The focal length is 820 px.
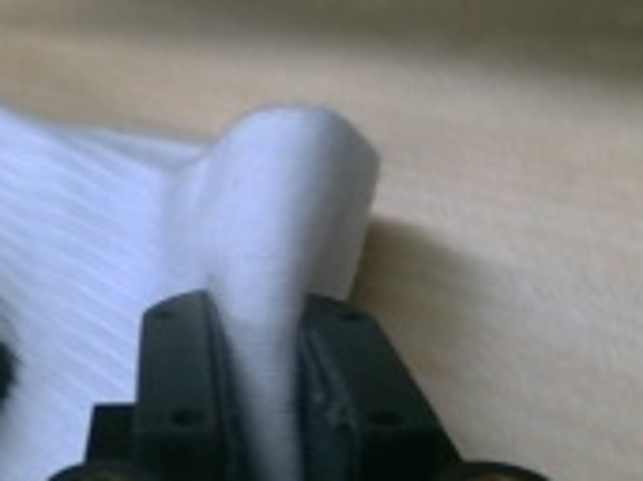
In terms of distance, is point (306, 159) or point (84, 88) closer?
point (306, 159)

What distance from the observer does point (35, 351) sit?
0.138 m

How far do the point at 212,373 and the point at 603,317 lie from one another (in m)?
0.059

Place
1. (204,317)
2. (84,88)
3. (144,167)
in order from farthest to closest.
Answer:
(84,88)
(144,167)
(204,317)

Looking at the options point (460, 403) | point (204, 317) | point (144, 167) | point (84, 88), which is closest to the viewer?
point (204, 317)

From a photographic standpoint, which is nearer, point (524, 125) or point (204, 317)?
point (204, 317)

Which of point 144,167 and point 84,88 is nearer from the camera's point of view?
point 144,167

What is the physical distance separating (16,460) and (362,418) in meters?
0.081

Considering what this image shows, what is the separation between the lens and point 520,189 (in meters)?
0.127

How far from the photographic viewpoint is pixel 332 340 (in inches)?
3.52

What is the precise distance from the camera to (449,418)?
11.9cm

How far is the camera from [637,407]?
11.0cm

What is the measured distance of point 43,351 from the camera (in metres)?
0.136

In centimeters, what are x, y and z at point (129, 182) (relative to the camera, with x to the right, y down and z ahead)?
(-3.3, -1.0, 13.9)

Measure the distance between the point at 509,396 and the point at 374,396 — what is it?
0.146ft

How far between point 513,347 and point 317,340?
0.040 m

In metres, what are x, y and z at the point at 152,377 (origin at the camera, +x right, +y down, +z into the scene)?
(-0.017, 0.014, 0.080)

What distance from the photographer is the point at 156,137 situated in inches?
6.34

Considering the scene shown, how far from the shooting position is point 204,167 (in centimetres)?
11.7

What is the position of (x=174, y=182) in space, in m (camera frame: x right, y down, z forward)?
(-0.024, -0.010, 0.135)

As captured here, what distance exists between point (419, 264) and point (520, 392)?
0.025 meters

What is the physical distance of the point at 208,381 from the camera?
3.13 inches
